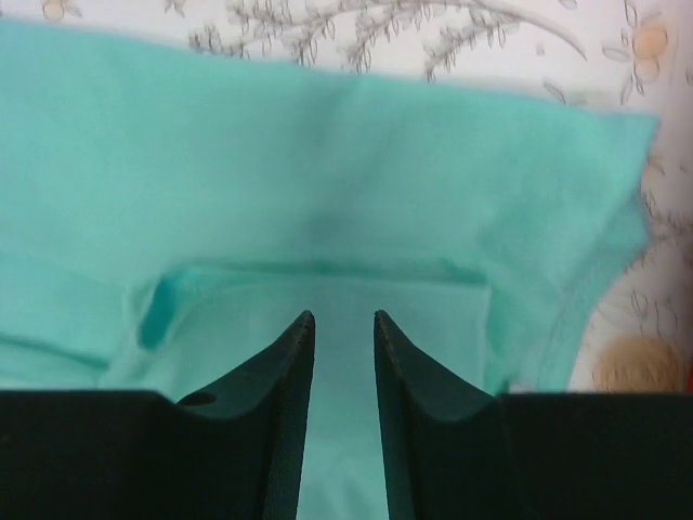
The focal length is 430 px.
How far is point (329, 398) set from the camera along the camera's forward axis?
0.618ft

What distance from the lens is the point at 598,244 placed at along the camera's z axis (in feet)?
0.586

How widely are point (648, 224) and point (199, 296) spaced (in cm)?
19.2

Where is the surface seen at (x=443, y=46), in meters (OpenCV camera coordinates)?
(0.038, -0.086, 0.166)

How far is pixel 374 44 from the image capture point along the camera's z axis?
0.550ft

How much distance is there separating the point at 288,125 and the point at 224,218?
4.8cm

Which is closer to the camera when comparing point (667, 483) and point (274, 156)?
point (667, 483)

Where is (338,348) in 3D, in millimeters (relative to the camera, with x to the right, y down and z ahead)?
(-4, 36, 185)

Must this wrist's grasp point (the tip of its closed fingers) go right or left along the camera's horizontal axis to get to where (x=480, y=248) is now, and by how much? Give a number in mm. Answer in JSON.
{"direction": "right", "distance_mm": 58}

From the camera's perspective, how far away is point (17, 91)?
17.7 centimetres

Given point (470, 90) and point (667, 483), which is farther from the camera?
point (470, 90)

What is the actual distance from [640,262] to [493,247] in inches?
2.49

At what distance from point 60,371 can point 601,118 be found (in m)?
0.266

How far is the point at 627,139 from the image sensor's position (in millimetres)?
170

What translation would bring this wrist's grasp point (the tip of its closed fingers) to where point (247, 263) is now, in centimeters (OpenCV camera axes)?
(-4.2, -2.0, 3.5)

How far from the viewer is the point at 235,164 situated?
0.179 m

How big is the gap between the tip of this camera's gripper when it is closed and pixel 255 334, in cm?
5.3

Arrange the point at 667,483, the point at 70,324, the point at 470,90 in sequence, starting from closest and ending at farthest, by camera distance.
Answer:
1. the point at 667,483
2. the point at 470,90
3. the point at 70,324

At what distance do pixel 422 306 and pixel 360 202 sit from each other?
0.168 feet

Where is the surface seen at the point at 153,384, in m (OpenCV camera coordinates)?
(-0.087, 0.054, 0.191)

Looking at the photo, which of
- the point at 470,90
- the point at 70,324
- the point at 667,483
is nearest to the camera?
the point at 667,483

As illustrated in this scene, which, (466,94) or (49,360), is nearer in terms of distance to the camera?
(466,94)

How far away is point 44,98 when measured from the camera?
0.582ft

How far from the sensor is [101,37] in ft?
0.563

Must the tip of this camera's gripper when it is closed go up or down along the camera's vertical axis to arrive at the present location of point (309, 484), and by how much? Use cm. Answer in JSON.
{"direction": "down", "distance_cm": 8.4}

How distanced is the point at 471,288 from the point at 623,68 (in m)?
0.104

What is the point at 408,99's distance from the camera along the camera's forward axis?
171 mm
